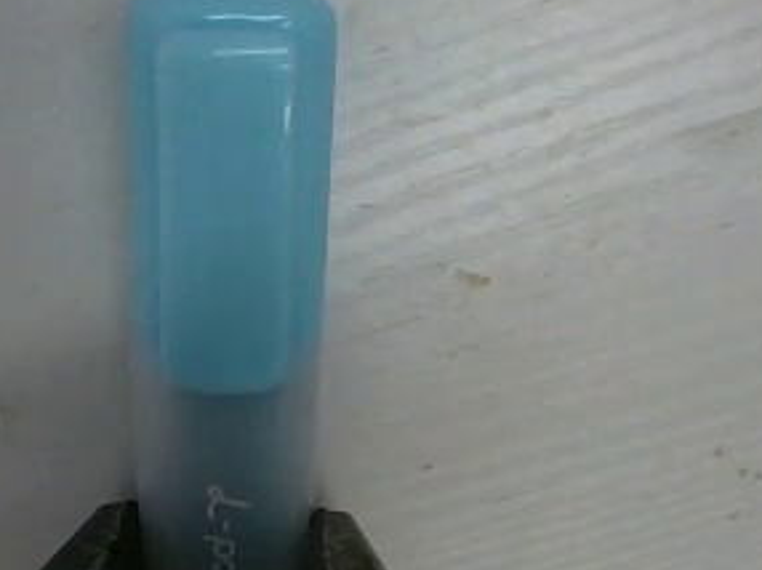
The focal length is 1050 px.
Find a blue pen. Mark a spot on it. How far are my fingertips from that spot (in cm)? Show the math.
Where the fingertips would meet: pixel (230, 532), depth ≈ 14.9 cm
Blue pen: pixel (230, 51), depth ≈ 11.1 cm
Forward = object depth - fingertip depth = 11.1 - 14.9 = -3.8 cm
Right of the fingertips ≈ 0.1 cm
Down from the fingertips ≈ -5.5 cm
Straight-line distance = √(forward² + right² + down²) = √((-3.8)² + 0.1² + (-5.5)²) = 6.7 cm
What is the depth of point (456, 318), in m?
0.142
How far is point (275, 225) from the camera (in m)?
0.119
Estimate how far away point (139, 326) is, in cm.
12.7
